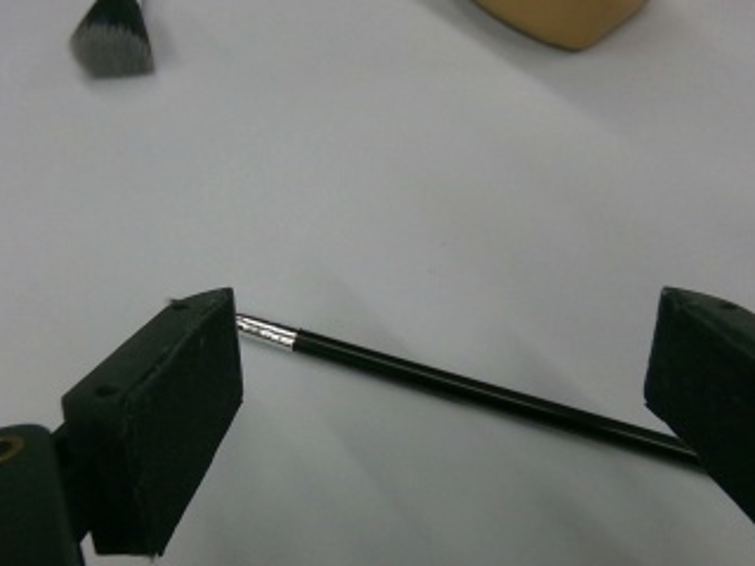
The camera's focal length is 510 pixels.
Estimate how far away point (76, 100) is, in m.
0.173
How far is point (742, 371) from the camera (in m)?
0.072
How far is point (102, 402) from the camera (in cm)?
6.0
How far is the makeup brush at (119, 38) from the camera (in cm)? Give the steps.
Physical span ≈ 2.5 cm
Endpoints: (71, 38), (147, 38)
Apparent span = 147 - 71 = 76 px
Distance from the camera = focal length · physical span / apparent span = 510 · 2.5 / 76 = 16.8 cm
